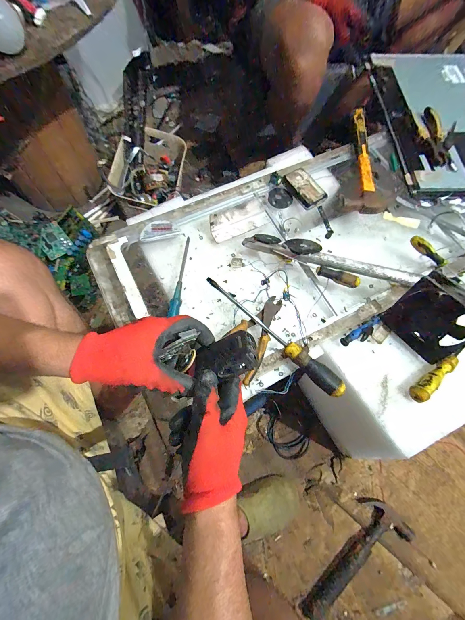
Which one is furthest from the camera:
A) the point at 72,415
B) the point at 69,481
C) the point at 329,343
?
the point at 329,343

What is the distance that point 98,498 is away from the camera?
270 mm

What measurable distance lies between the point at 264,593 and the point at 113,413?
0.48 metres

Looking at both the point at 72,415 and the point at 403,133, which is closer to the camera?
the point at 72,415

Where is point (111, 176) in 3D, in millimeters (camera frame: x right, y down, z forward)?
(-366, -394, 789)

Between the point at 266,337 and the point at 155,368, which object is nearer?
the point at 155,368

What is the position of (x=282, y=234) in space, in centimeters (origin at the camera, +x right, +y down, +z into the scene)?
(10.8, -15.7, 56.1)

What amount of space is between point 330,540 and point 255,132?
134.4cm

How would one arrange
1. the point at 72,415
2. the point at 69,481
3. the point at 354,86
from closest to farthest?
1. the point at 69,481
2. the point at 72,415
3. the point at 354,86

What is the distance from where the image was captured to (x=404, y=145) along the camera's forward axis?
0.66m

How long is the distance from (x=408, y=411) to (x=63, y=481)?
51.3 cm

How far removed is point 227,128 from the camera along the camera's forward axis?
1.10 metres

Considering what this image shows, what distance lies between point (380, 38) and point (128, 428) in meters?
1.43

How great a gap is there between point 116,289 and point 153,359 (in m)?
0.27

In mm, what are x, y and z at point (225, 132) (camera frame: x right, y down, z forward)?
(-32, -718, 1095)

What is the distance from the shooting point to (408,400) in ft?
1.41

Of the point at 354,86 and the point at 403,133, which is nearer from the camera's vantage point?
the point at 403,133

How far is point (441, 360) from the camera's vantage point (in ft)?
1.45

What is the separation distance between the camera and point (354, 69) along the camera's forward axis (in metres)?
0.94

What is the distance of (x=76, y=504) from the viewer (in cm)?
25.8

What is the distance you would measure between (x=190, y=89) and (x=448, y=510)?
1737 mm

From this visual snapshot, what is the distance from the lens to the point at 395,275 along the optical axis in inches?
19.63

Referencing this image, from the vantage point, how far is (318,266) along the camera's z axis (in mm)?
510
